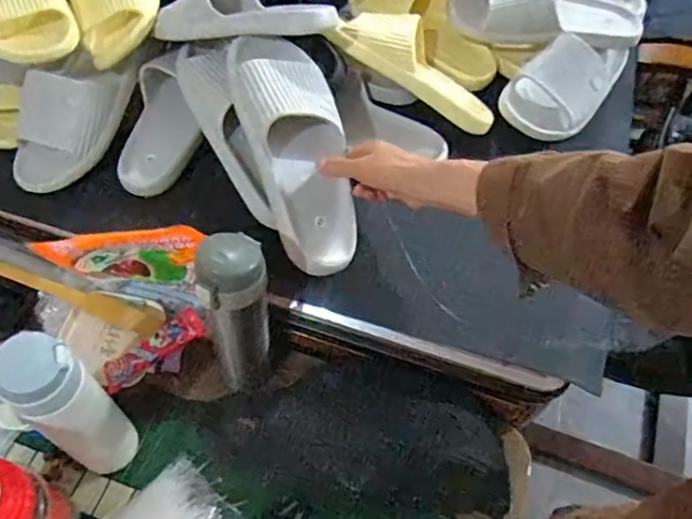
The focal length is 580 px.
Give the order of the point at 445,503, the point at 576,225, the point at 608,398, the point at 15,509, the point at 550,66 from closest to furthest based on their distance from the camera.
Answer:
the point at 576,225, the point at 15,509, the point at 445,503, the point at 550,66, the point at 608,398

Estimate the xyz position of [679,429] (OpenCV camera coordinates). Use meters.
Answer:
(0.819, 0.418, 1.457)

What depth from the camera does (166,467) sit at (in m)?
0.633

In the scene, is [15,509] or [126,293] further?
[126,293]

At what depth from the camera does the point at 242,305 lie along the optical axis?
0.538m

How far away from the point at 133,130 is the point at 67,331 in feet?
0.855

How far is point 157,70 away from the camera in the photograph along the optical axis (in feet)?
2.347

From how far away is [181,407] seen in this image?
0.676m

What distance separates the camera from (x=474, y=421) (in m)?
0.643

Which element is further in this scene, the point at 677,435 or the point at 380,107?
the point at 677,435

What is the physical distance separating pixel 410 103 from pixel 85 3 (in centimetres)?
43.5

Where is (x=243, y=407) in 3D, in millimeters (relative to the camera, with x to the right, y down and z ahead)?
(-119, 173, 669)

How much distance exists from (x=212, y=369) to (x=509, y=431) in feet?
1.141

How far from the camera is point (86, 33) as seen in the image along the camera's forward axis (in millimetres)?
706

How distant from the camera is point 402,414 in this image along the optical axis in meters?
0.653

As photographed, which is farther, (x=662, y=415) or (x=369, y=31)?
(x=662, y=415)

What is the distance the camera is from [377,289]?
67.2 cm

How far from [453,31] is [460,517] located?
0.636 metres

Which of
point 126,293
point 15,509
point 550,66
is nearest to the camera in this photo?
point 15,509

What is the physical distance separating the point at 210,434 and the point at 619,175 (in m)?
0.502

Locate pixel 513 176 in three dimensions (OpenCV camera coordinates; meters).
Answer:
(0.130, -0.064, 0.455)

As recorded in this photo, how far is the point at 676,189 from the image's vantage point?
0.348 m

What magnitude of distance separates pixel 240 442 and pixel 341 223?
27.3 cm
